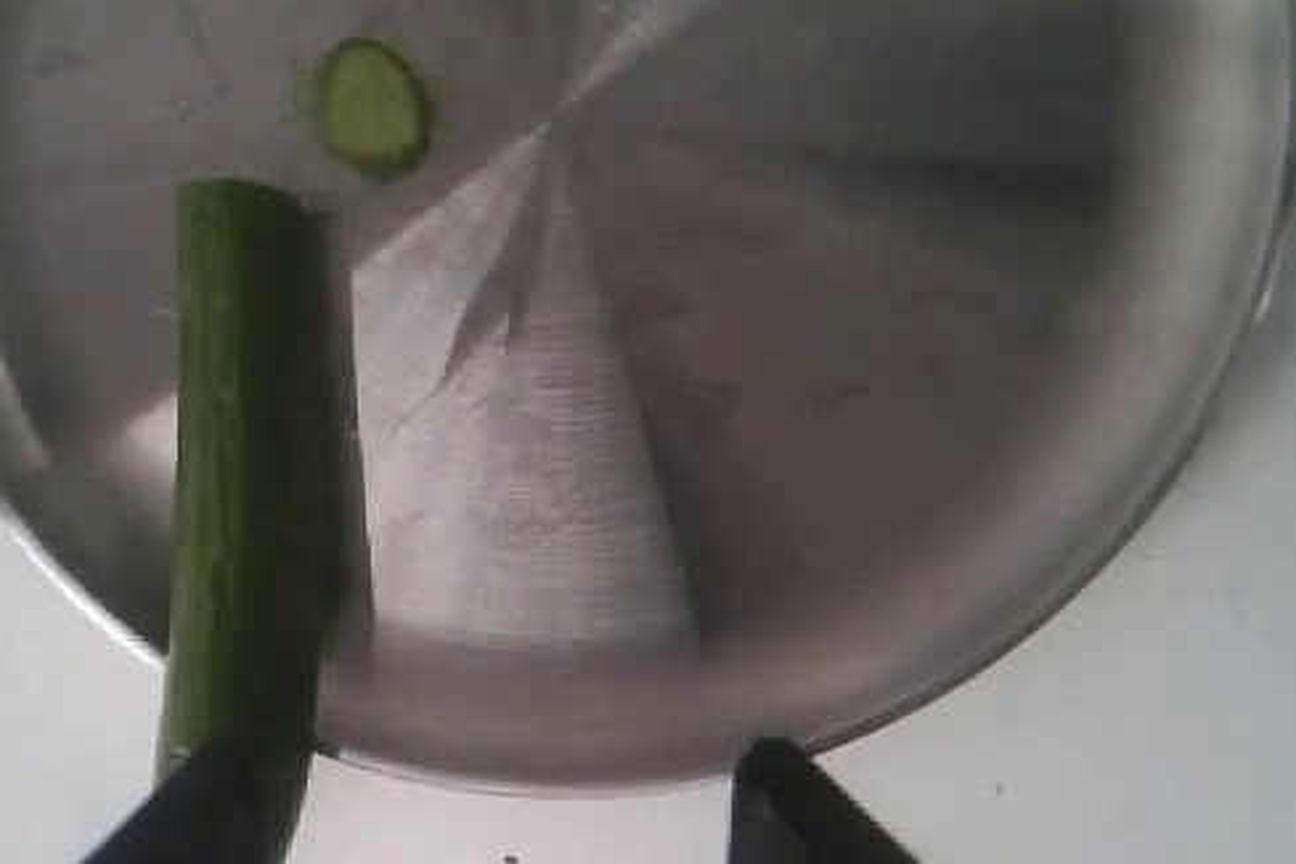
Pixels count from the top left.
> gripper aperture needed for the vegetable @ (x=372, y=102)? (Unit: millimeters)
21 millimeters
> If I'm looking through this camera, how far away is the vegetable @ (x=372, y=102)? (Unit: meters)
0.254 meters
